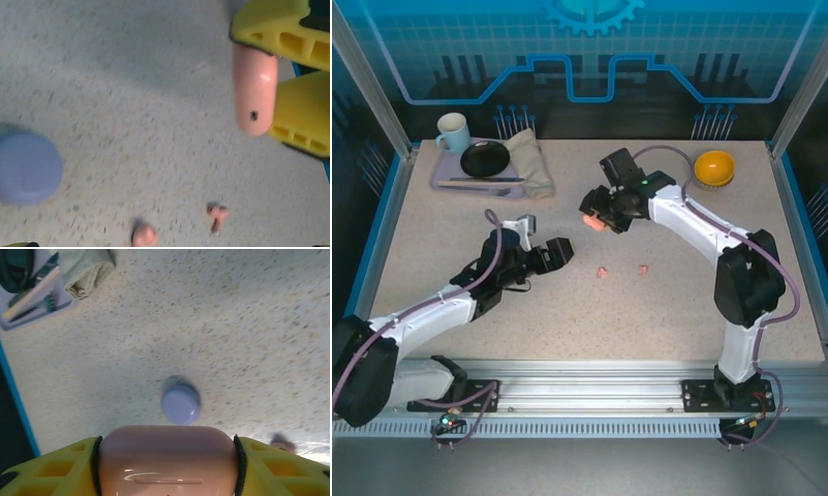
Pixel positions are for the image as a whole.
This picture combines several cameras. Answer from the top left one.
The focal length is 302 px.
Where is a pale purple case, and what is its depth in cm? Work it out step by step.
Location: (22, 167)
Edges: (20, 129), (20, 205)
Apparent size = 205 - 129 = 76 px
True size ≈ 4.9 cm
Distance = focal length · true size / apparent size = 302 · 4.9 / 76 = 19.5 cm
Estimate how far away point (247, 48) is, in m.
0.135
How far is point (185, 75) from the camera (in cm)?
37.7
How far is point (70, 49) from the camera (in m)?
0.264
